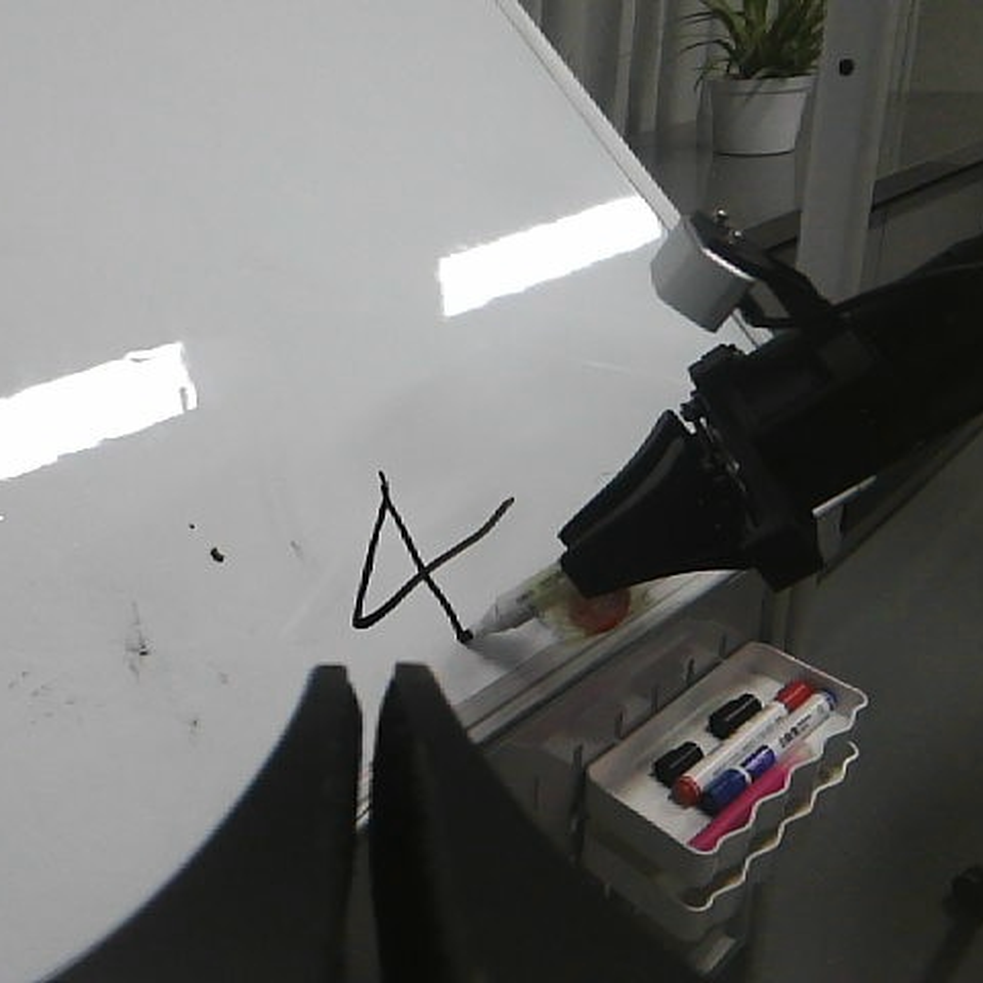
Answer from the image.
1. Compute the lateral displacement of the whiteboard at <19, 246> from the center of the fingertips. Reply in plain English.
Roughly 14.9 cm to the left.
2. Distance the end effector must still advance to come level with the whiteboard at <19, 246>? Reply in plain English.
35.5 cm.
